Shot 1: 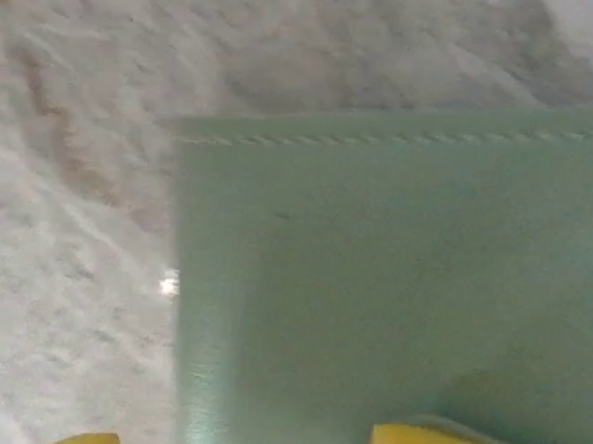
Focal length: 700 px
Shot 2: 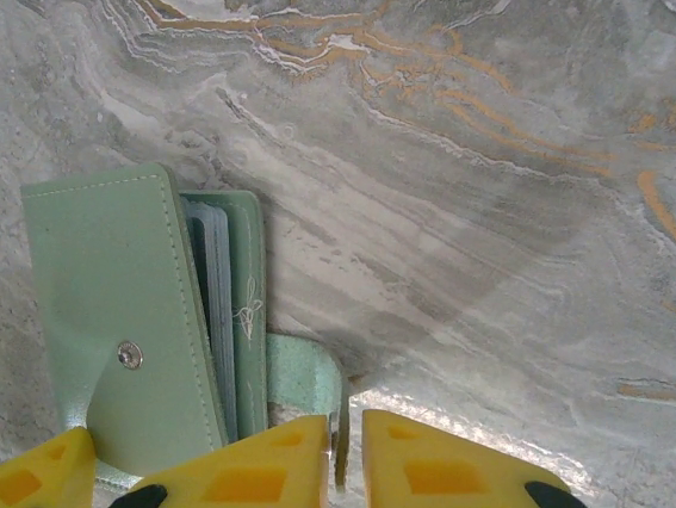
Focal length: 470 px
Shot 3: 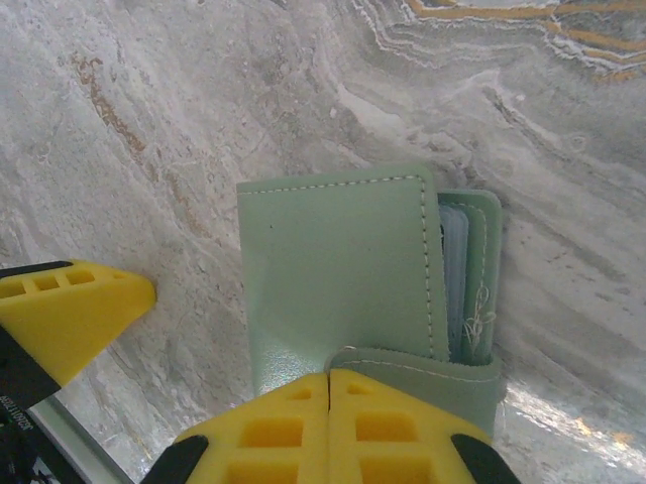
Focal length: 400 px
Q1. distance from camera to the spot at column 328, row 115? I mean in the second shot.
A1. About 4.9 inches.

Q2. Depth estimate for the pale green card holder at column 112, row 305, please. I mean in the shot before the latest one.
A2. I'd say 5.2 inches.

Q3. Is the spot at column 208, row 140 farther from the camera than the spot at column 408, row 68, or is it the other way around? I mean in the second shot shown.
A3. The spot at column 208, row 140 is further away.

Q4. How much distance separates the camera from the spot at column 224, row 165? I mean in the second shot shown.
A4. Around 5.4 inches.

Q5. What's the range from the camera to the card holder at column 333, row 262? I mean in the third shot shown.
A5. Approximately 4.2 inches.

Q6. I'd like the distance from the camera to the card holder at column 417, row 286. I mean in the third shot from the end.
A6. I'd estimate 3.7 inches.

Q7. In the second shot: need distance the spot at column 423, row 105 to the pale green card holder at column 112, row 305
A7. About 4.0 inches, straight-line.

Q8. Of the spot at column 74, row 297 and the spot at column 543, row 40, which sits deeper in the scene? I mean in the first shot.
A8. The spot at column 74, row 297, by depth.

